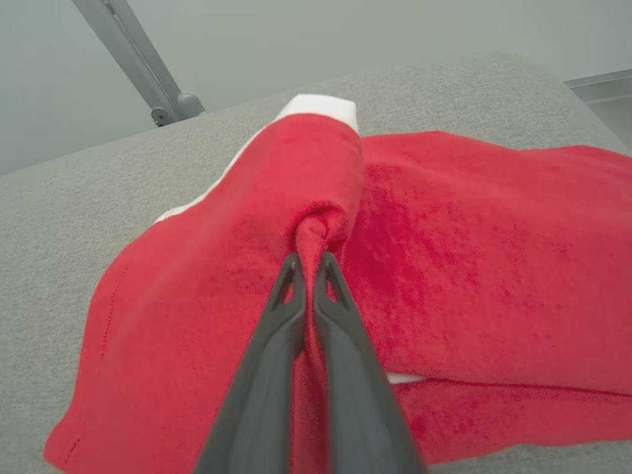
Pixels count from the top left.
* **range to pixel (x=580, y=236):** 6.7 inches.
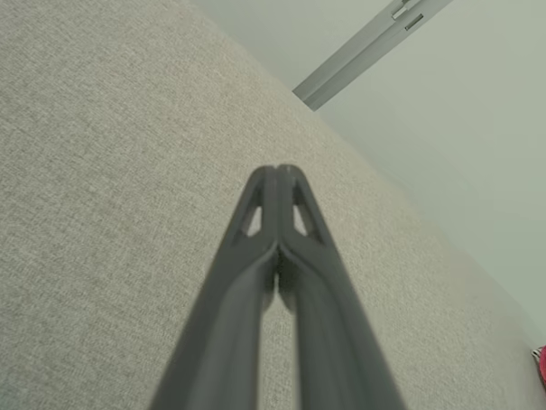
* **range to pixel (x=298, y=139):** 16.0 inches.
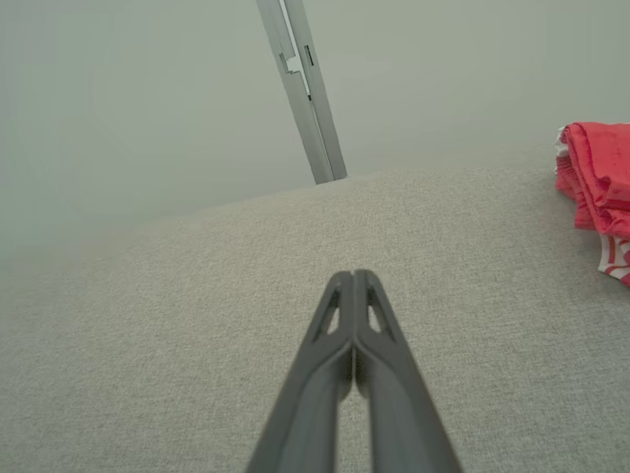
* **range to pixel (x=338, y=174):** 33.5 inches.
